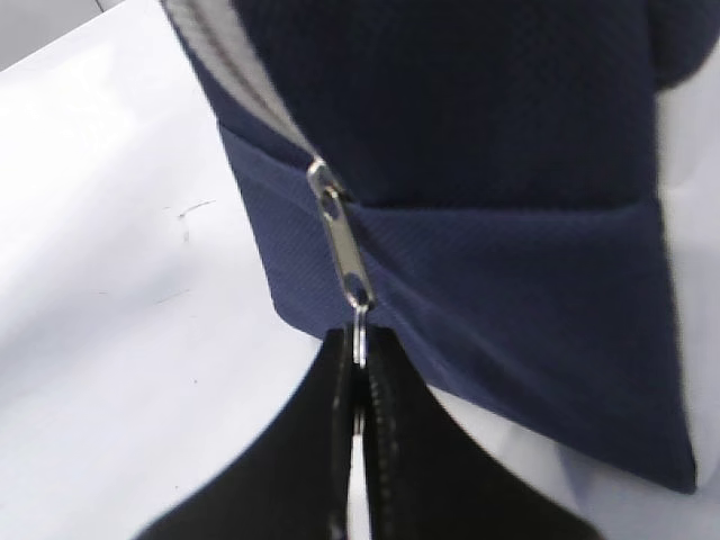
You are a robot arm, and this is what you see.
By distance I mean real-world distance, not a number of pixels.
range the spot at x=239, y=312 to the spot at x=467, y=425	10.8 cm
the spot at x=599, y=20 / the spot at x=24, y=102 distance	55.5 cm
estimated 3D distance, the spot at x=123, y=105 to the spot at x=424, y=510	43.9 cm
camera-to-spot at x=424, y=510 distance	6.0 cm
estimated depth of the spot at x=239, y=312	23.2 cm
proximity winner the spot at x=507, y=197 vs the spot at x=599, y=20	the spot at x=599, y=20
the spot at x=467, y=425 compared to the spot at x=24, y=102, nearer	the spot at x=467, y=425
the spot at x=123, y=105 distance to camera	43.0 cm
